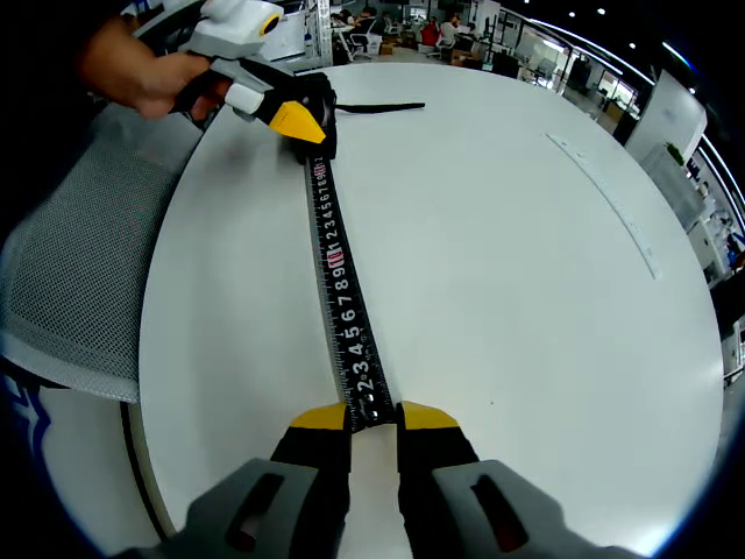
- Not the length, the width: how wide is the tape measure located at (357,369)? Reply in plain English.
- To grasp the tape measure located at (357,369), the gripper must open about 2.5 cm.
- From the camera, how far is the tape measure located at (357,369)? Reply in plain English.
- The distance from the camera to the tape measure located at (357,369) is 11.8 cm.
